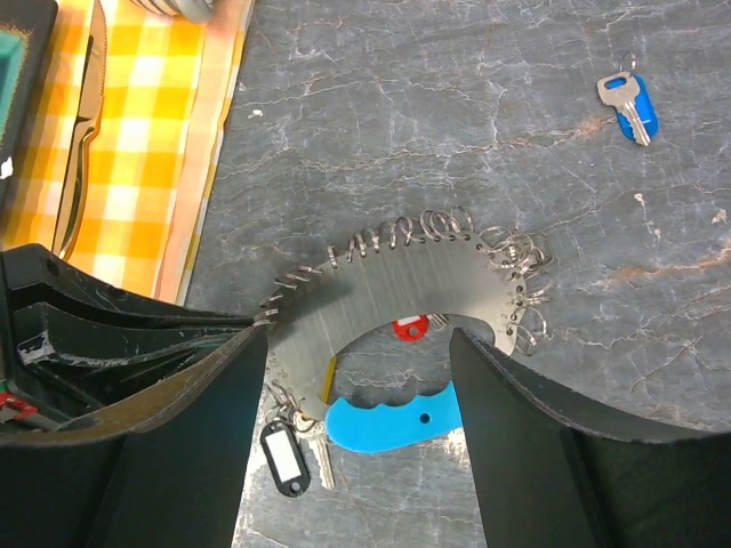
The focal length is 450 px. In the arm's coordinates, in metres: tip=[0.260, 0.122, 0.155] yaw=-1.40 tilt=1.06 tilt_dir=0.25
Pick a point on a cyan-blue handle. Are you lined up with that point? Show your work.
Cyan-blue handle: at (382, 428)
Spot straight below the gripper: (391, 348)
Offset right in the picture ≈ -0.008 m
Offset up in the picture ≈ -0.049 m
Picture right, in the arm's axes = (cos(yaw), sin(yaw)) = (cos(-1.40), sin(-1.40)) = (0.170, -0.985)
Picture up, in the arm's axes = (-sin(yaw), cos(yaw)) = (0.985, 0.170)
Move = offset right × picture right + offset up × picture up = -0.008 × (0.170, -0.985) + (-0.049) × (0.985, 0.170) = (-0.050, 0.000) m
New position = tip + move = (0.260, 0.122) + (-0.050, 0.000) = (0.210, 0.122) m
Length of the move = √((-0.050)² + 0.000²) = 0.050 m
Lined up (within 0.02 m)? 0.050 ≥ 0.02, so no
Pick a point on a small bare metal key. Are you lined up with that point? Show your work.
Small bare metal key: at (620, 96)
Spot straight below the gripper: (391, 348)
Offset right in the picture ≈ 0.155 m
Offset up in the picture ≈ 0.161 m
Picture right, in the arm's axes = (cos(yaw), sin(yaw)) = (cos(-1.40), sin(-1.40)) = (0.170, -0.985)
Picture up, in the arm's axes = (-sin(yaw), cos(yaw)) = (0.985, 0.170)
Move = offset right × picture right + offset up × picture up = 0.155 × (0.170, -0.985) + 0.161 × (0.985, 0.170) = (0.185, -0.125) m
New position = tip + move = (0.260, 0.122) + (0.185, -0.125) = (0.445, -0.003) m
Length of the move = √(0.185² + (-0.125)²) = 0.223 m
Lined up (within 0.02 m)? 0.223 ≥ 0.02, so no
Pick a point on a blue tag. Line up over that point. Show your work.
Blue tag: at (643, 103)
Spot straight below the gripper: (391, 348)
Offset right in the picture ≈ 0.169 m
Offset up in the picture ≈ 0.156 m
Picture right, in the arm's axes = (cos(yaw), sin(yaw)) = (cos(-1.40), sin(-1.40)) = (0.170, -0.985)
Picture up, in the arm's axes = (-sin(yaw), cos(yaw)) = (0.985, 0.170)
Move = offset right × picture right + offset up × picture up = 0.169 × (0.170, -0.985) + 0.156 × (0.985, 0.170) = (0.182, -0.140) m
New position = tip + move = (0.260, 0.122) + (0.182, -0.140) = (0.442, -0.018) m
Length of the move = √(0.182² + (-0.140)²) = 0.230 m
Lined up before moving (within 0.02 m)? 0.230 ≥ 0.02, so no
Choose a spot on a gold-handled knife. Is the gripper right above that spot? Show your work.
Gold-handled knife: at (95, 67)
Spot straight below the gripper: (391, 348)
Offset right in the picture ≈ -0.225 m
Offset up in the picture ≈ 0.217 m
Picture right, in the arm's axes = (cos(yaw), sin(yaw)) = (cos(-1.40), sin(-1.40)) = (0.170, -0.985)
Picture up, in the arm's axes = (-sin(yaw), cos(yaw)) = (0.985, 0.170)
Move = offset right × picture right + offset up × picture up = -0.225 × (0.170, -0.985) + 0.217 × (0.985, 0.170) = (0.175, 0.259) m
New position = tip + move = (0.260, 0.122) + (0.175, 0.259) = (0.435, 0.381) m
Length of the move = √(0.175² + 0.259²) = 0.313 m
Lined up (within 0.02 m)? 0.313 ≥ 0.02, so no
